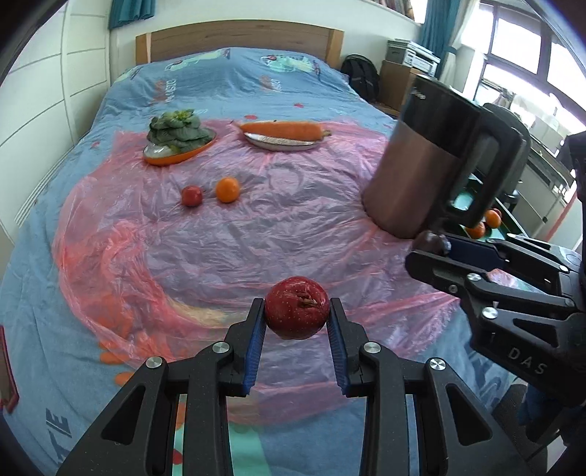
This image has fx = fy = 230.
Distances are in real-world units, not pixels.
the point at column 269, row 428 ↔ the point at column 104, row 227 distance: 12.7 in.
true distance the point at column 372, row 344 to the point at column 266, row 202: 10.8 in.
the point at column 269, row 428 camera distance: 5.5 in.
far object the point at column 162, row 200 vs the point at column 149, row 303: The point at column 162, row 200.
the point at column 104, row 227 depth from viewpoint: 9.4 in.
measured distance the point at column 133, row 201 to the point at column 162, row 200: 2.1 in.
